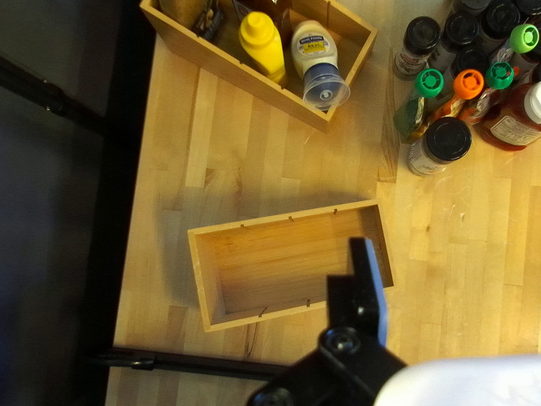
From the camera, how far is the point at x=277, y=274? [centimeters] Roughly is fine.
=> It's about 67 centimeters away.
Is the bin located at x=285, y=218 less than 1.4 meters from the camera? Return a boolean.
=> True
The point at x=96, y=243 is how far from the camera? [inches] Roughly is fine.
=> Depth: 35 inches.
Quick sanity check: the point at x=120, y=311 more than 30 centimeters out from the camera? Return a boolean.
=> True
